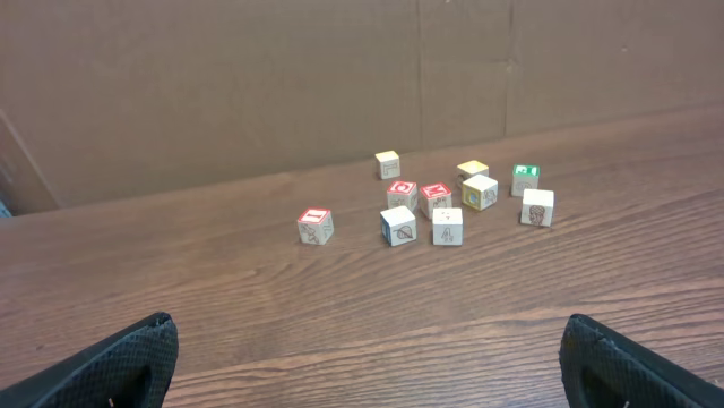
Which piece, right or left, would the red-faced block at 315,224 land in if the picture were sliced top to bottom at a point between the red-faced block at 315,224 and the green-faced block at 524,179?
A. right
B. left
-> B
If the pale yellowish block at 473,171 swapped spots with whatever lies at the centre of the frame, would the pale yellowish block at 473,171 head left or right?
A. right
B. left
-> B
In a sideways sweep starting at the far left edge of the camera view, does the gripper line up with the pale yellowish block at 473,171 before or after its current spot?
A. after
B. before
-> A
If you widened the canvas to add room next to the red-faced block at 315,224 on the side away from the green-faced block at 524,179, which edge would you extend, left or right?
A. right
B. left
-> B
